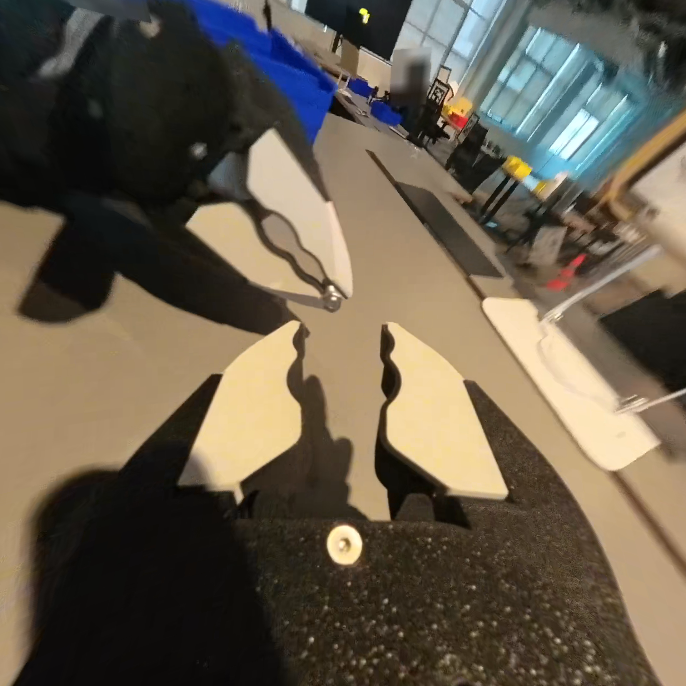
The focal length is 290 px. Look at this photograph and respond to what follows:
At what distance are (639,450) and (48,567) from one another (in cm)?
48.8

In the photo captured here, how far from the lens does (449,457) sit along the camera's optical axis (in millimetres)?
67

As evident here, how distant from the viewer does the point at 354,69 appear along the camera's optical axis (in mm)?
2902

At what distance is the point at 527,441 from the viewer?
71 millimetres

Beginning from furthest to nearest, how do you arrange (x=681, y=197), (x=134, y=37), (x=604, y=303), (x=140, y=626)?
(x=604, y=303) > (x=681, y=197) > (x=134, y=37) > (x=140, y=626)

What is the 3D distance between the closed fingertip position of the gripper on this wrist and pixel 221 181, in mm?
100

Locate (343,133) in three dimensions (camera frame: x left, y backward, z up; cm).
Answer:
(-0.1, -60.1, 43.8)

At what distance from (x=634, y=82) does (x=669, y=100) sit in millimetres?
607

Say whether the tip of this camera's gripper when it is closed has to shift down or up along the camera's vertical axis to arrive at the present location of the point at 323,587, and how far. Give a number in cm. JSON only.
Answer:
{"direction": "down", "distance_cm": 4.8}

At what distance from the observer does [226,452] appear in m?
0.068

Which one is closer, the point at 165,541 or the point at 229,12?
the point at 165,541

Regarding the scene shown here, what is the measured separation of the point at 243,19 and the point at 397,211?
0.352 m

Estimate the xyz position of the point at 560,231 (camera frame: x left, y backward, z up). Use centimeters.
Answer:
(-263.7, -348.6, 135.2)

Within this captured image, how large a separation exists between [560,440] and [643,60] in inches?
305.57

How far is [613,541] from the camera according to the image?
0.231 metres

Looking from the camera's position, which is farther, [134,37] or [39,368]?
[39,368]

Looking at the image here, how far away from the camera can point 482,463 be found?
0.066 metres

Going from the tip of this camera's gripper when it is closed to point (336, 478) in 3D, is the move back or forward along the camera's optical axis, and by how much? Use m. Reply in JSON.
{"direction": "forward", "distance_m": 0.031}

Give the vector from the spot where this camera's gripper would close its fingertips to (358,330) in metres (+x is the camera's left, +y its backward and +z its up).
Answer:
(-0.014, -0.117, 0.001)

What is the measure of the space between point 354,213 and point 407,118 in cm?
393.5

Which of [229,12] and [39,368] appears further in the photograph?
[229,12]

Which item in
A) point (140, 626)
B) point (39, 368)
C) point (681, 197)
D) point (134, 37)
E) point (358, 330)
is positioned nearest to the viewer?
point (140, 626)

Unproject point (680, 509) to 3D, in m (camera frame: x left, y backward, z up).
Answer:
(-0.340, -0.290, -0.168)

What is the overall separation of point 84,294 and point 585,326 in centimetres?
74.2

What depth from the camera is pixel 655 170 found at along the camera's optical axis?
1.062ft

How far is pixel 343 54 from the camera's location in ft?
9.686

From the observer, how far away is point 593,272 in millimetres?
4943
